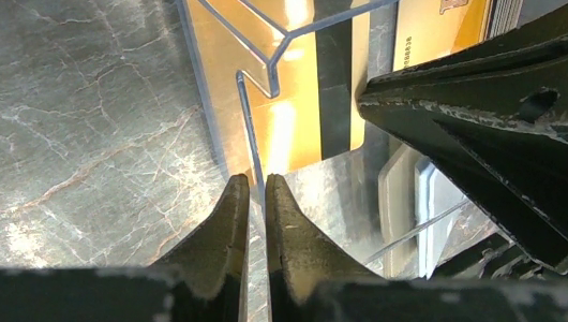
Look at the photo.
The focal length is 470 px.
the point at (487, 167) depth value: 13.4 centimeters
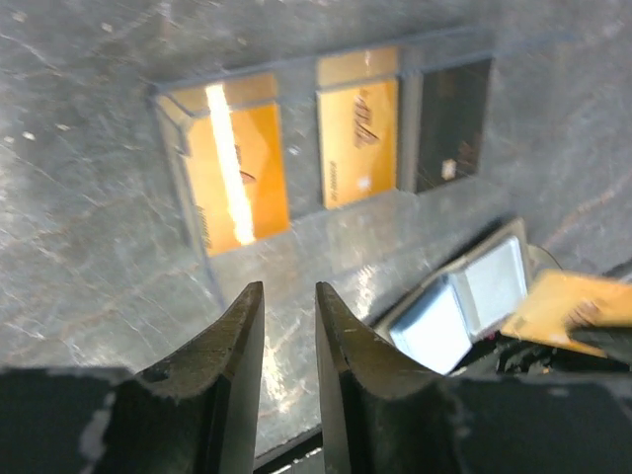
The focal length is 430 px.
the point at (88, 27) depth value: 16.6 centimeters
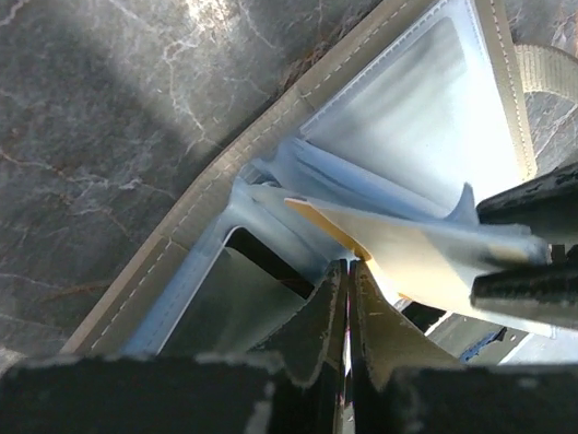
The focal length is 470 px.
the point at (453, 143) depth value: 14.2 centimeters
